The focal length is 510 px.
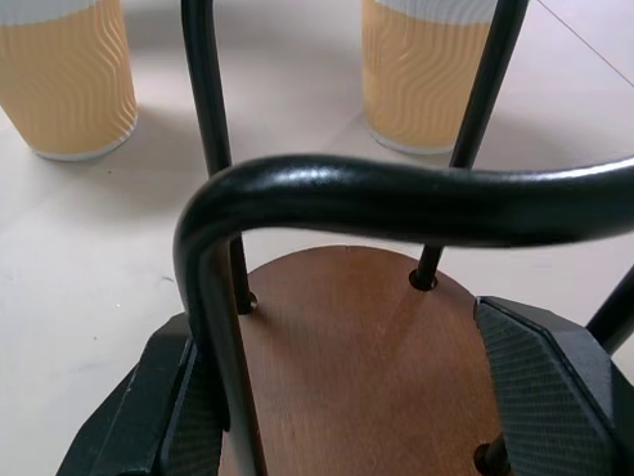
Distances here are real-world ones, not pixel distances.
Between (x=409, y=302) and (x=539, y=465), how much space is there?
0.103m

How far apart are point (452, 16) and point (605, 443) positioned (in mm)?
170

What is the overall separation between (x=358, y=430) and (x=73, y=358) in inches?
3.83

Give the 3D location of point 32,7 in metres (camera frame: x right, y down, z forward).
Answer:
(-0.102, -0.083, 0.177)

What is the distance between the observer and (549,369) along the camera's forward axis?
2.87 inches

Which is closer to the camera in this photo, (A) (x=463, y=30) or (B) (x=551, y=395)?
(B) (x=551, y=395)

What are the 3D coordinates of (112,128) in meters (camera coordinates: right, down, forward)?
(-0.094, -0.051, 0.231)

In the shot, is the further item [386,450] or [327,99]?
[327,99]

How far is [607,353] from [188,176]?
0.188 meters

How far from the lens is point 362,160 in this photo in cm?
4.9

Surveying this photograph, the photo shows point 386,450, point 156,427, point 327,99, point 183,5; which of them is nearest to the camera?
point 156,427

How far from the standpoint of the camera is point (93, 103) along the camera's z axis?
0.705 feet

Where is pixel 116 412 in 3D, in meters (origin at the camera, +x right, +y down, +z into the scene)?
(-0.026, 0.023, 0.064)

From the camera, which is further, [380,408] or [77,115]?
[77,115]

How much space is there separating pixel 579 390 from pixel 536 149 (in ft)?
0.704

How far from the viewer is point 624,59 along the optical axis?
0.327 meters

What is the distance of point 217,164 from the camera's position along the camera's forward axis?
126mm

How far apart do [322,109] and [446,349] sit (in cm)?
14.9

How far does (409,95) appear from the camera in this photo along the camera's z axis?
8.70 inches

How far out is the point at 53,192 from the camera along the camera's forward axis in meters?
0.218

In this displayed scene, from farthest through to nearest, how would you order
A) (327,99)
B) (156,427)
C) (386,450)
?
(327,99) > (386,450) > (156,427)

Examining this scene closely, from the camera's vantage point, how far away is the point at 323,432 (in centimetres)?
14.5

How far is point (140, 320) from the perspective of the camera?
6.97 inches
